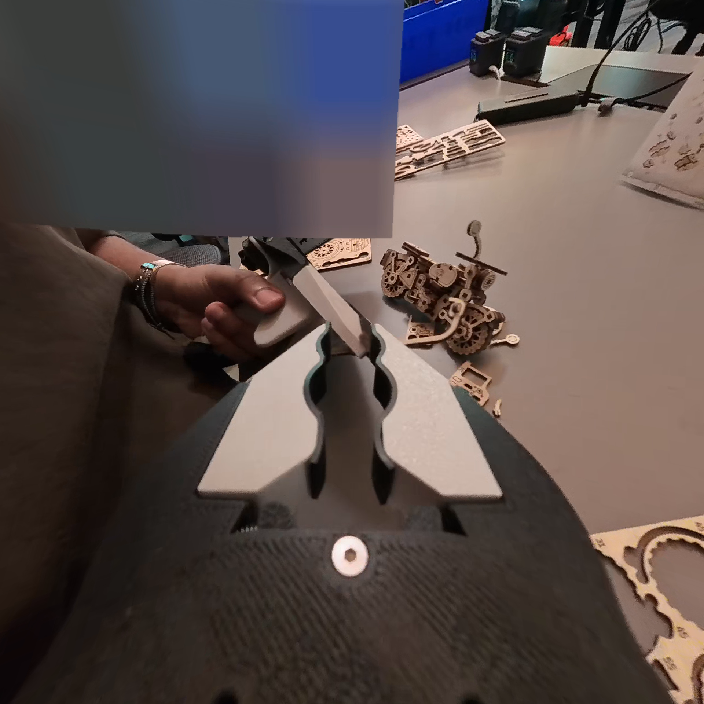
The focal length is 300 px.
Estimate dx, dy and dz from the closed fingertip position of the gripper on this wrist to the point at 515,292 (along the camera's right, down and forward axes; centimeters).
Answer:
(13.9, -3.6, 9.9)

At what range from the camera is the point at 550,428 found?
0.594 feet

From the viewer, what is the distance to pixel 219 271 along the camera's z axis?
0.698 feet

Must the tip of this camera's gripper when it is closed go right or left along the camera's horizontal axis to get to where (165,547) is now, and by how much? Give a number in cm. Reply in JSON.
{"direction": "left", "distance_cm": 3.4}

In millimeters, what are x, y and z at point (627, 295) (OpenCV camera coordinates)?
(209, -43, 225)

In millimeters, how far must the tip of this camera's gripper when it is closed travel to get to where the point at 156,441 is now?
153

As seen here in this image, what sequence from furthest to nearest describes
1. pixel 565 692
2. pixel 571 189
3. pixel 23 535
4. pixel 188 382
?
1. pixel 571 189
2. pixel 188 382
3. pixel 23 535
4. pixel 565 692

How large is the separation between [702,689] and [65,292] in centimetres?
35.0

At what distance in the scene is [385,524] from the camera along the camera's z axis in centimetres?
16.9

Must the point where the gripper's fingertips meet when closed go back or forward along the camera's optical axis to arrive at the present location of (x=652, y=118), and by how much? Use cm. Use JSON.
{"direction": "forward", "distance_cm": 21.5}

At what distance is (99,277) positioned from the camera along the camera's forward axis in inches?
8.22

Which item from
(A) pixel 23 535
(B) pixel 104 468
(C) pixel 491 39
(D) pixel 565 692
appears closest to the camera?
(D) pixel 565 692

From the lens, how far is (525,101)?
0.438m

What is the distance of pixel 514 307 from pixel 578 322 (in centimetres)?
4.4

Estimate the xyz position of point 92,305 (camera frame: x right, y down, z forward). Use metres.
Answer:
(-0.168, -0.030, 0.191)

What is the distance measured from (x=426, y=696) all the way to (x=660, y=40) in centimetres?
267.8

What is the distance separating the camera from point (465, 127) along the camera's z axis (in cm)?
44.6

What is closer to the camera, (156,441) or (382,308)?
(156,441)

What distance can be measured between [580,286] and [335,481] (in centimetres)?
24.4

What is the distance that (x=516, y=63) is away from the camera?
0.553 m

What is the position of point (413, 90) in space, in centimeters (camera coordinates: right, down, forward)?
(14.0, -59.9, 67.6)

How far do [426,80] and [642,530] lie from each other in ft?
3.022

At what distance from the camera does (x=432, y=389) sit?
0.302 feet

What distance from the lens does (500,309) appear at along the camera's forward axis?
24.4 cm

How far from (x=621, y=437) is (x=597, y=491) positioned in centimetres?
3.7

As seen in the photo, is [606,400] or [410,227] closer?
[606,400]

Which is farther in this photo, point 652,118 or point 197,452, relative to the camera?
point 652,118
